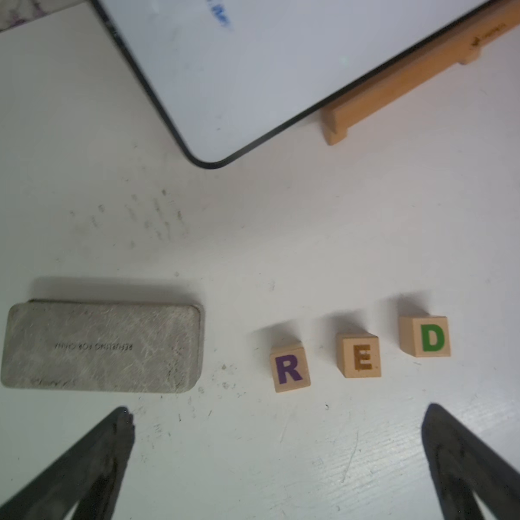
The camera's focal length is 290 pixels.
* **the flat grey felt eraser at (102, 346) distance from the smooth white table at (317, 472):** 8 inches
